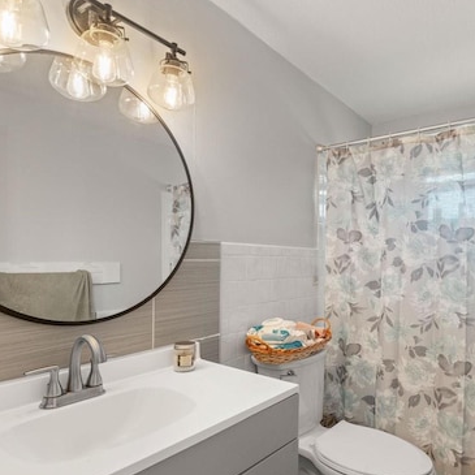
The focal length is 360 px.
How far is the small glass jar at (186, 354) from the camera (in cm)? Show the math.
Edge pixels: (186, 340), (186, 371)
Physical size ≈ 10.8 cm
Size in the image = 371 - 340 = 31 px
Depth = focal length * physical size / size in the image = 360 * 10.8 / 31 = 125.4 cm
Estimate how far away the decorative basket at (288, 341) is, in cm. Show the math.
Edge pixels: (245, 339), (331, 339)
Physical size ≈ 36.9 cm
Size in the image = 331 - 245 = 86 px
Depth = focal length * physical size / size in the image = 360 * 36.9 / 86 = 154.5 cm
